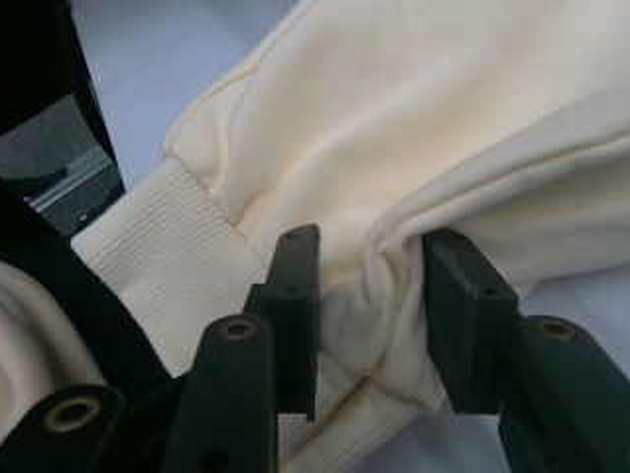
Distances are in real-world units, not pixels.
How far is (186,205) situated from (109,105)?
136mm

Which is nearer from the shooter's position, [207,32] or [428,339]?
[428,339]

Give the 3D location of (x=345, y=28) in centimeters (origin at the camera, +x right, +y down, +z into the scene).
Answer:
(0.8, -5.1, 10.4)

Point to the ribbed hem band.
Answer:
(172, 259)

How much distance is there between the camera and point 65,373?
0.705 feet

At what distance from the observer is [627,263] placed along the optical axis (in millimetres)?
105

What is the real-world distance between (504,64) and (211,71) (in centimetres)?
14.3

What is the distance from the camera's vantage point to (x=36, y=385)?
178mm

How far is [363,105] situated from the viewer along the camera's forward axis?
0.103 metres

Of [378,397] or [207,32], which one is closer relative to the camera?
[378,397]

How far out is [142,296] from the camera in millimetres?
109

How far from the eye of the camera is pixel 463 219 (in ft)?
0.306

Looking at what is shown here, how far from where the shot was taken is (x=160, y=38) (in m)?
0.225

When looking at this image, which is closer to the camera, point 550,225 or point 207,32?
point 550,225

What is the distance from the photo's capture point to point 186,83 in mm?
203

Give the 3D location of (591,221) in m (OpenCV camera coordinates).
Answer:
(0.061, -0.003, 0.091)

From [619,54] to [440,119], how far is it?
42 millimetres

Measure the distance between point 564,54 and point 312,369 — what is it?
0.294 ft
